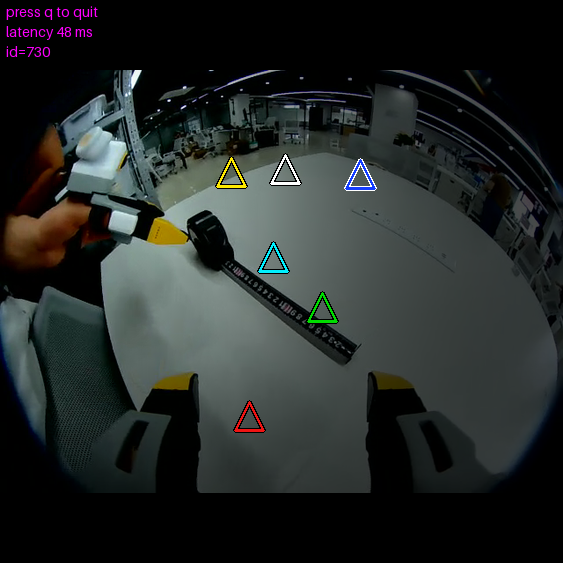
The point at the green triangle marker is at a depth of 25.3 cm.
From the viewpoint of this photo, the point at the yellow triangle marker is 276.8 cm away.
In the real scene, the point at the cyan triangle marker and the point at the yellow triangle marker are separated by 331.5 cm, point to point.
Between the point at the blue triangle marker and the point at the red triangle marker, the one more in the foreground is the point at the red triangle marker.
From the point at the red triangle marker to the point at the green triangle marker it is 16.9 cm.
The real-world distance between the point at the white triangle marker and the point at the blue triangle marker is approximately 31.1 cm.
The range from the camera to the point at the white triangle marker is 61.4 cm.
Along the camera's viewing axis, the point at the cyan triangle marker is 31.0 cm out.
